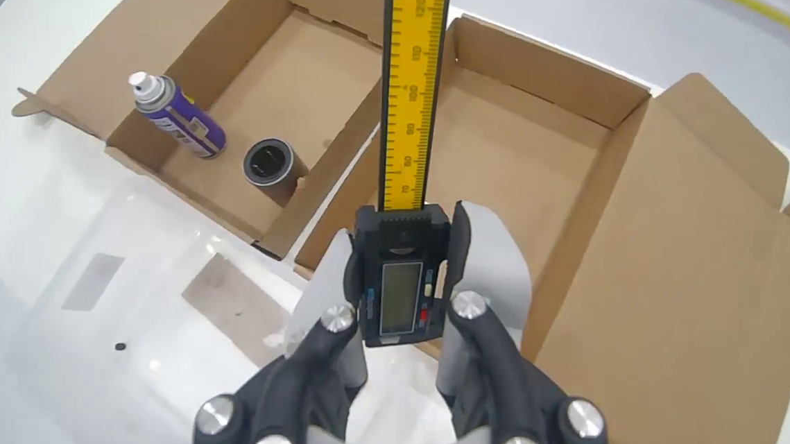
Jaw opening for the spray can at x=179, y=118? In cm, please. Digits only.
4.4
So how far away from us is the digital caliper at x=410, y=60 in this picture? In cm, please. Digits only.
8.8
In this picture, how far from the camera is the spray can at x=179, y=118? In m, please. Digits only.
0.322
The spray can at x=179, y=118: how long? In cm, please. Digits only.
11.3
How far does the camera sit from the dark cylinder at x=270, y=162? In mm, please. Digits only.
326
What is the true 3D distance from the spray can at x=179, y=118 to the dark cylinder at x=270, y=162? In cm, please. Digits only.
10.3
